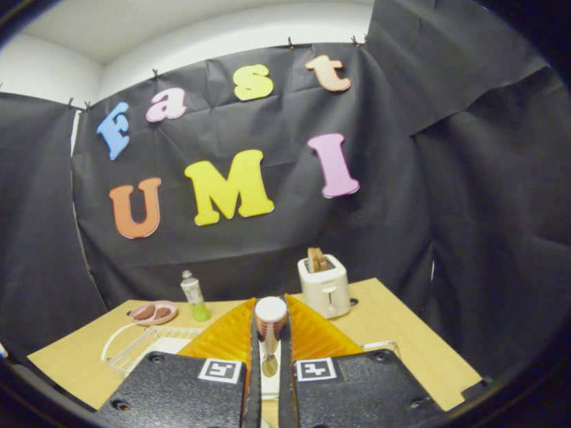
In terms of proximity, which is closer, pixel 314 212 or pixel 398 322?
pixel 398 322

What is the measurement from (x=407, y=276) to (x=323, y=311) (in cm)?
57.2

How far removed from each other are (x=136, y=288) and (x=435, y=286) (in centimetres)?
145.6

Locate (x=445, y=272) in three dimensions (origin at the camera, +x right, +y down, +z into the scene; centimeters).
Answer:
(70.4, 29.5, 75.6)

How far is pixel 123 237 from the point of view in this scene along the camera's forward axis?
0.88 metres

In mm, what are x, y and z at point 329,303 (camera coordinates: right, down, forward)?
(123, 280, 561)

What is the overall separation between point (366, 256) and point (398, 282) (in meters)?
0.23

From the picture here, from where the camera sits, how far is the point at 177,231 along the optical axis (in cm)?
90.4

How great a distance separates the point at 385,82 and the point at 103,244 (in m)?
1.73

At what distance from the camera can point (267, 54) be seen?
912 mm

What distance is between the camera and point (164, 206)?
2.959 feet

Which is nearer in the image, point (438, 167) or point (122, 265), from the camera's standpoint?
point (438, 167)

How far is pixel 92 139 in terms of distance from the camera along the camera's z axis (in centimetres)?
84.7

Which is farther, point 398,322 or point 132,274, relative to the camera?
point 132,274

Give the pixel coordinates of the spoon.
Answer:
[270,326]

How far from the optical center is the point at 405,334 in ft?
1.27

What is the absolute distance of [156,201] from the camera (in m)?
0.90

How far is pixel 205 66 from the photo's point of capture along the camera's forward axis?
89.8 centimetres
